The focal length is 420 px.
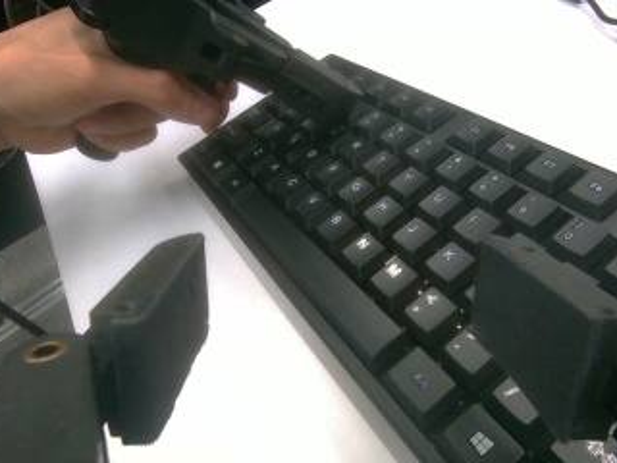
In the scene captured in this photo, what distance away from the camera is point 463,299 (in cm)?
14.8

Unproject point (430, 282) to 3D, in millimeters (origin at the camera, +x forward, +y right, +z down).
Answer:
(158, 46, 19)

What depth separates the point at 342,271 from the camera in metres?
0.176

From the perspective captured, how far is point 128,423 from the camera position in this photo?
0.067m

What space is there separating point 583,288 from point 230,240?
0.178m

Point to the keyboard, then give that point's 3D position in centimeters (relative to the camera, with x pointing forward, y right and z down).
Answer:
[473, 182], at (18.1, 7.1, -2.1)

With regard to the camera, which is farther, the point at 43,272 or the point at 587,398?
the point at 43,272

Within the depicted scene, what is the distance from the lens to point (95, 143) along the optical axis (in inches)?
9.28

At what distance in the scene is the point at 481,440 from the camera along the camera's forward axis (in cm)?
11.9

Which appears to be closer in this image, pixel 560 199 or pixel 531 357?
pixel 531 357

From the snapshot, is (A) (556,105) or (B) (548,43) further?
(B) (548,43)

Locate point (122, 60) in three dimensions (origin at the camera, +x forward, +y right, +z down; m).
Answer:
(0.197, -0.089, -0.081)

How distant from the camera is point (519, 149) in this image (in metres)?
0.179

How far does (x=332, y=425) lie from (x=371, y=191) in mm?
98

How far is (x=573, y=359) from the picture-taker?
0.068 meters

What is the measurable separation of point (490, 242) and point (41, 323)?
1.318m

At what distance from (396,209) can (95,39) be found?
0.523ft

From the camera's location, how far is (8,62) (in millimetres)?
198
